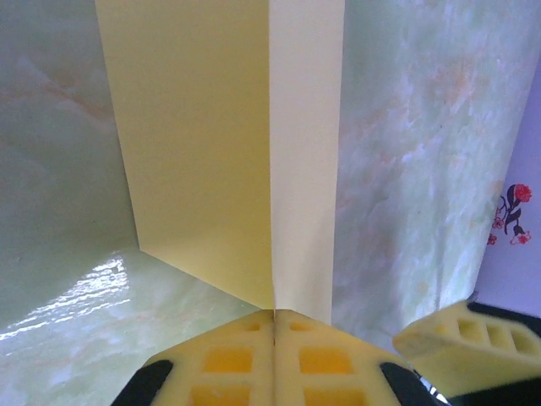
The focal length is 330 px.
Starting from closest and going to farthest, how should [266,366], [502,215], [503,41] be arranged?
[266,366]
[503,41]
[502,215]

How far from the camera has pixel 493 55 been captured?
321 mm

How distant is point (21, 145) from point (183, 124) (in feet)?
0.128

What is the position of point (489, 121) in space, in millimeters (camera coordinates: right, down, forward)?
(249, -92, 373)

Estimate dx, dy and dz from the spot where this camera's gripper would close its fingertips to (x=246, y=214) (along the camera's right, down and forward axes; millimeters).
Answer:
(-7, -27, -17)

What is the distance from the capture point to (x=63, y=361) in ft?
0.324

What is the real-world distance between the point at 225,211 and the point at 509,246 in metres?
0.652

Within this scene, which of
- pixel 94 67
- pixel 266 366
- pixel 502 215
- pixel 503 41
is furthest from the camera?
pixel 502 215

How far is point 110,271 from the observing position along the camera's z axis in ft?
0.335

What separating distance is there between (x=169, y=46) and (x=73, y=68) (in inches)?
1.09

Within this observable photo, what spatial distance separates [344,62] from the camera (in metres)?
0.159

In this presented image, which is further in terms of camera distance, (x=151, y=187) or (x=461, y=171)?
(x=461, y=171)

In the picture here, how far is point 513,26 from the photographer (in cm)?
34.5

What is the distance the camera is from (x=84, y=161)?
90mm

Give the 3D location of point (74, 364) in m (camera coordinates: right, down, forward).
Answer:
(-0.060, 0.050, 0.101)

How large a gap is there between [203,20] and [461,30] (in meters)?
0.259

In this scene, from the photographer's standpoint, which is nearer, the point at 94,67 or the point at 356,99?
the point at 94,67

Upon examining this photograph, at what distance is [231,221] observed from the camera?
81 millimetres

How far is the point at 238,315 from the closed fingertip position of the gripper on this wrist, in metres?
0.061

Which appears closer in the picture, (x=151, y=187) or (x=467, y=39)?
(x=151, y=187)

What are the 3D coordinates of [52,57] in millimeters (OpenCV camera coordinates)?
(-52, -35, 79)

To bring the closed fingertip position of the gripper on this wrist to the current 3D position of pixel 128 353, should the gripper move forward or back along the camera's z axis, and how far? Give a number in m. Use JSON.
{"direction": "forward", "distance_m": 0.019}

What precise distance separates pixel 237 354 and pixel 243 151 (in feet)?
0.145

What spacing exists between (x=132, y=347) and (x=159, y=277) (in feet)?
0.084

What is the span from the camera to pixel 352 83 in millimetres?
168

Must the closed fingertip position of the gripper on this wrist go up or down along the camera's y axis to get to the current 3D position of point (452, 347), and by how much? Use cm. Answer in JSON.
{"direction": "down", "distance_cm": 3.4}

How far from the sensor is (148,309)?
0.115m
